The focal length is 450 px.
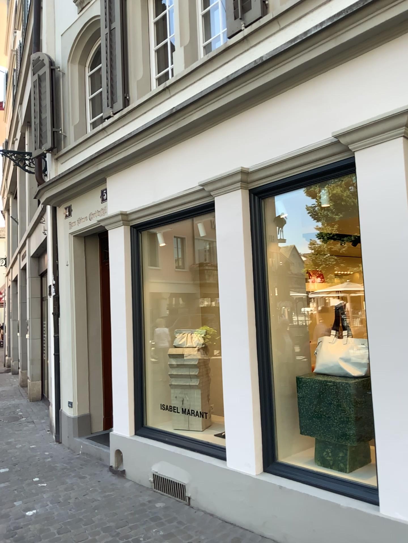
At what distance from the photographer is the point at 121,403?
4.79 m

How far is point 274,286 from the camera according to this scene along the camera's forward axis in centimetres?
371

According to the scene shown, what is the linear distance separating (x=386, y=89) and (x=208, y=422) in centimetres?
323

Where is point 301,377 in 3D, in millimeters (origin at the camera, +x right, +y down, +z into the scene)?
(758, 844, 3541)

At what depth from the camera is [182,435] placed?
439 centimetres

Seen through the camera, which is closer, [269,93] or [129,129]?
[269,93]

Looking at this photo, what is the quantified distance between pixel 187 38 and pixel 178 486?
417 centimetres

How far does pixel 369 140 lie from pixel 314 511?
2375mm

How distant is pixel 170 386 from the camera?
15.5 ft

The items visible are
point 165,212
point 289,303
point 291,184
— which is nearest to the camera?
point 291,184

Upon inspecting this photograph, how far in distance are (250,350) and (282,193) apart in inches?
48.5

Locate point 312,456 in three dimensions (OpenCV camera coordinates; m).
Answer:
(0.81, 1.40, 3.39)

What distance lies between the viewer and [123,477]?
4.57m

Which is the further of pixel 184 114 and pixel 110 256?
pixel 110 256

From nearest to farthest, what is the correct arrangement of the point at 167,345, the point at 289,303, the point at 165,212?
the point at 289,303 → the point at 165,212 → the point at 167,345

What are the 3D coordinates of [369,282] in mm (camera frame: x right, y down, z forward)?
(1003, 74, 2754)

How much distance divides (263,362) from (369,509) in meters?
1.22

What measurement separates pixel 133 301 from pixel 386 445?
2.89m

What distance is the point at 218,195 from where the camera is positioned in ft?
12.3

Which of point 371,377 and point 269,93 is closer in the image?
point 371,377

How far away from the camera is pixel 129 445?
4.53 meters

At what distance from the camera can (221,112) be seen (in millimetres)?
3719

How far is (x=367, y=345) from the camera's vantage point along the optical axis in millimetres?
2957
